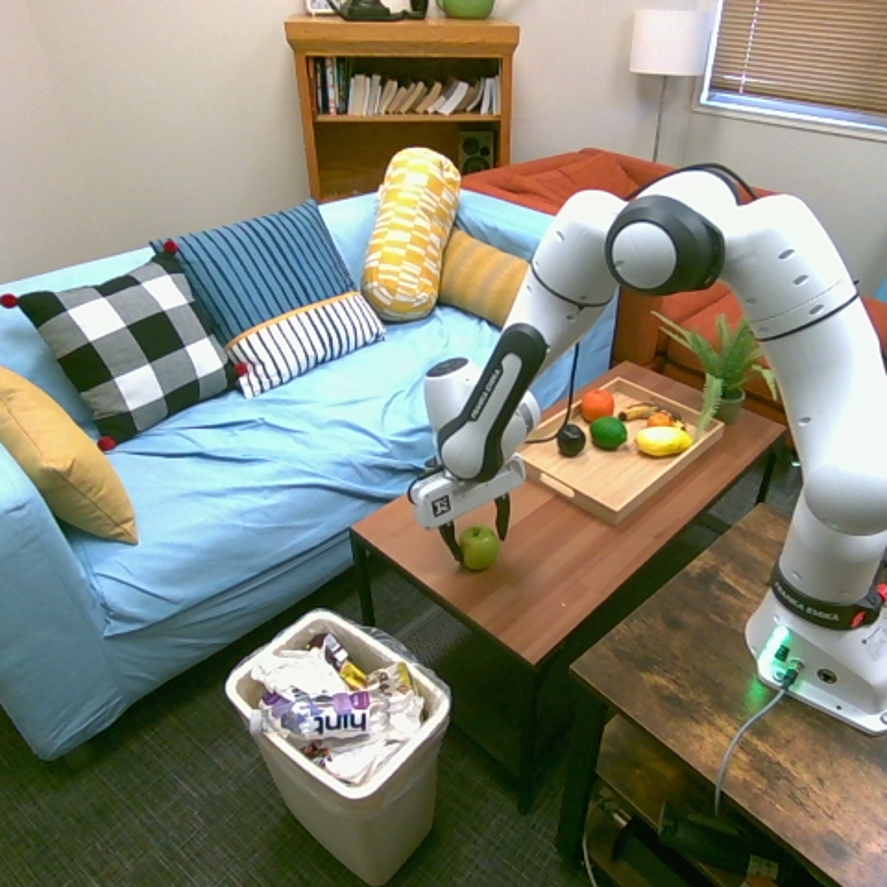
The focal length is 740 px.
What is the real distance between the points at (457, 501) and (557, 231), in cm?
48.2
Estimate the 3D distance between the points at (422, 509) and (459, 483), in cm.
7.2
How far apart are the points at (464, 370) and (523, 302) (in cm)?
19.2
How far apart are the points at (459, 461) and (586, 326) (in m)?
0.251
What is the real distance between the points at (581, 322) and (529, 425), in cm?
20.6
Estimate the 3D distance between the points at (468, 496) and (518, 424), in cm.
20.2
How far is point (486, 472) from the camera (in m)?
1.007
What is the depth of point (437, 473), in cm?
115.8
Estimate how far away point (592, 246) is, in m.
0.850
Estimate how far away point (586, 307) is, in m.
0.902
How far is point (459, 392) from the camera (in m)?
1.083
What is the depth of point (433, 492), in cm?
115.0
